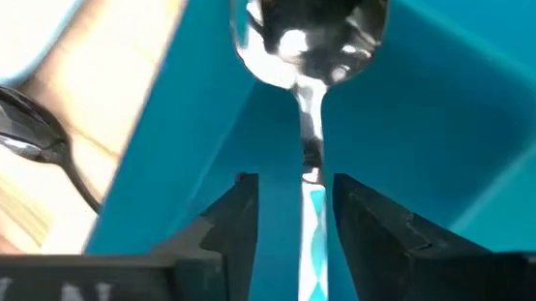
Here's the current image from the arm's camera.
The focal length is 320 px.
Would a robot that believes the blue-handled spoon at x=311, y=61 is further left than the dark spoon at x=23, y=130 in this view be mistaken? Yes
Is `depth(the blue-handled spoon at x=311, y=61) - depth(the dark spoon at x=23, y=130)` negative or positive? Negative
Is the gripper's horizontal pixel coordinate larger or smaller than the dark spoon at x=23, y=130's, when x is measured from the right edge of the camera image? Smaller
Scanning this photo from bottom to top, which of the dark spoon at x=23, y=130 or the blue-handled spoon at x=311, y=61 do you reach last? The blue-handled spoon
